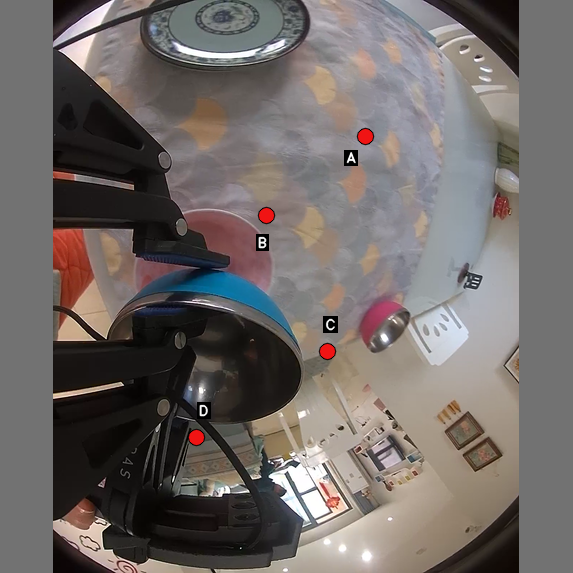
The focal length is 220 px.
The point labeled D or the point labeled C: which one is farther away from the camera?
The point labeled D.
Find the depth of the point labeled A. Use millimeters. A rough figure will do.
230 mm.
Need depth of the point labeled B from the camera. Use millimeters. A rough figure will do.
246 mm.
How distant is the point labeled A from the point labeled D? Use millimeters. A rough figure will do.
2002 mm.
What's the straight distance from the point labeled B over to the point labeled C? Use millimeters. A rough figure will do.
330 mm.
